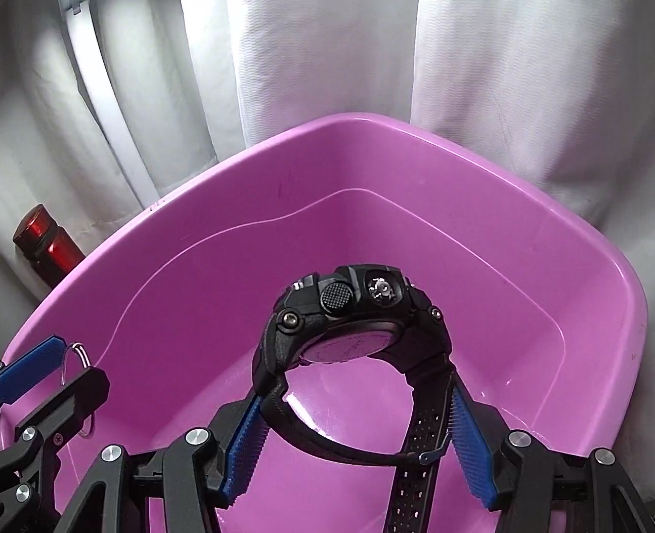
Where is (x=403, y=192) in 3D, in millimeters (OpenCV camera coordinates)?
(57, -58, 230)

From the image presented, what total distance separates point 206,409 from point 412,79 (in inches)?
13.43

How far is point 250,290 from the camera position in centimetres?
25.9

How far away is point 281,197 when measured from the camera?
0.231m

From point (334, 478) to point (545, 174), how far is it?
0.911ft

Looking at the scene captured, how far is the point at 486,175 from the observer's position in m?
0.169

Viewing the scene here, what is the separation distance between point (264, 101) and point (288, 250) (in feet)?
0.407

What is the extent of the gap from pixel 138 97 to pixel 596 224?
1.608 ft

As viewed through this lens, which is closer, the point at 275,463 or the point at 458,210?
the point at 458,210

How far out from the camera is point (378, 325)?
0.300 feet

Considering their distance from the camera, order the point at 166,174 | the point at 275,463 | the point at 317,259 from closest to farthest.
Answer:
the point at 275,463
the point at 317,259
the point at 166,174

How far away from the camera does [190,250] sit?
204 millimetres

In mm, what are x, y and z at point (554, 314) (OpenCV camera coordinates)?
(146, 27, 161)

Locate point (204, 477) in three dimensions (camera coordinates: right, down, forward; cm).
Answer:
(-3.2, 5.0, 6.0)

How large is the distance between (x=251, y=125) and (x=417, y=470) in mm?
235

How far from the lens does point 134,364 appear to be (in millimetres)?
205

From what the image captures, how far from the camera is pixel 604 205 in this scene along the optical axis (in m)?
0.146

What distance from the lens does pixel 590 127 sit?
0.111 meters

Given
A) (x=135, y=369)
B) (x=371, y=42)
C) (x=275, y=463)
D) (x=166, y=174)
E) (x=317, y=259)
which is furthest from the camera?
(x=166, y=174)

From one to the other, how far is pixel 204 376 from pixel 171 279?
0.116 m

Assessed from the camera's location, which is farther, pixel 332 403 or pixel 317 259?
pixel 317 259

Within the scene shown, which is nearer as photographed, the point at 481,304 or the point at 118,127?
the point at 481,304

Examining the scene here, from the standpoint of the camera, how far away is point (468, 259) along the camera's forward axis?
0.689 feet
